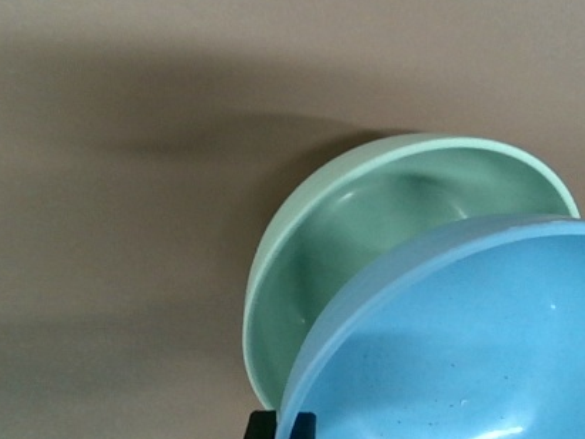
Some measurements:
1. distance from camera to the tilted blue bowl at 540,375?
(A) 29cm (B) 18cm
B
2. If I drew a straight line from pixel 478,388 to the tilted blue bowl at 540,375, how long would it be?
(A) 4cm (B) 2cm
B
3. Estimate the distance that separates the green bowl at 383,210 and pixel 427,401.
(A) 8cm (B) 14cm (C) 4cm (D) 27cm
A
